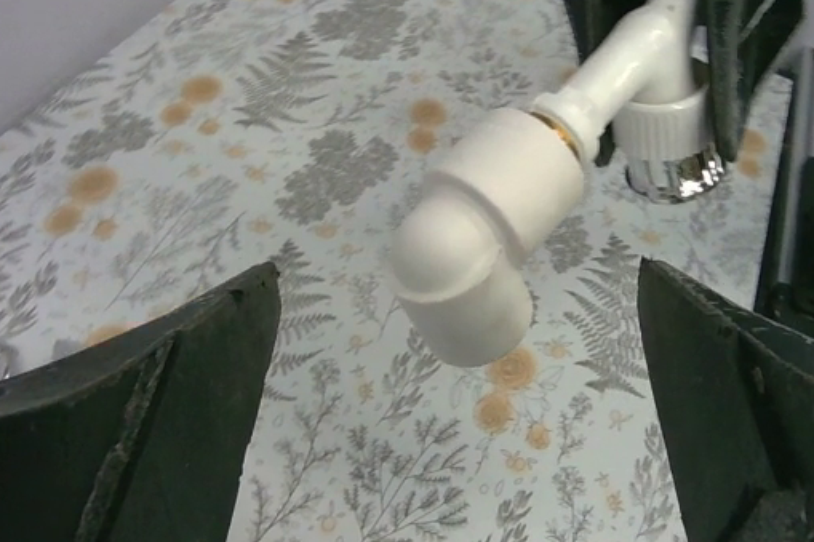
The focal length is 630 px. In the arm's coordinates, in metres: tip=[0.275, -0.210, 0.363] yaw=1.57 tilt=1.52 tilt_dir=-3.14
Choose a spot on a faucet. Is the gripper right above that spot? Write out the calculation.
Faucet: at (507, 184)
Spot straight below the gripper: (454, 295)
Gap right in the image ≈ 0.012 m
Gap up in the image ≈ 0.024 m
Image right, in the arm's axes = (cos(yaw), sin(yaw)) = (cos(1.57), sin(1.57)) = (0.001, 1.000)
Image up, in the arm's axes = (-sin(yaw), cos(yaw)) = (-1.000, 0.001)
Move = gap right · image right + gap up · image up = 0.012 · (0.001, 1.000) + 0.024 · (-1.000, 0.001) = (-0.024, 0.012) m
New position = tip + move = (0.275, -0.210) + (-0.024, 0.012) = (0.251, -0.198) m
Length of the move = √((-0.024)² + 0.012²) = 0.027 m
Lined up (within 0.02 m)? 0.027 ≥ 0.02, so no
